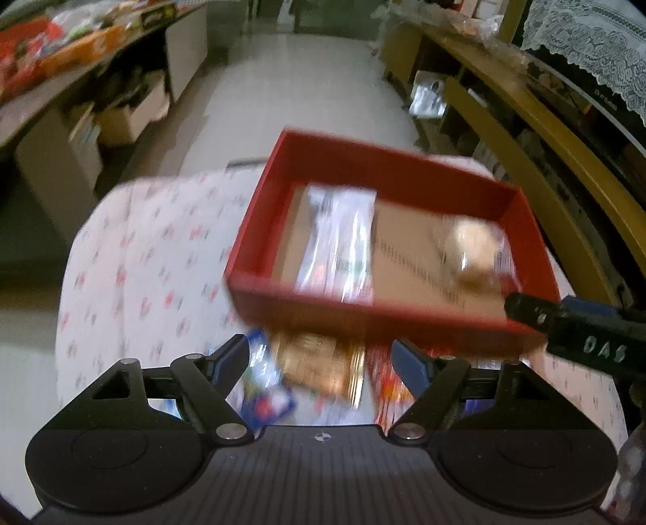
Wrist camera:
(1) how far is the brown packet from the camera along each axis (x right, y up, z backward)? give three numbers in centimetres.
Solution: [0.4, -7.0, -22.1]
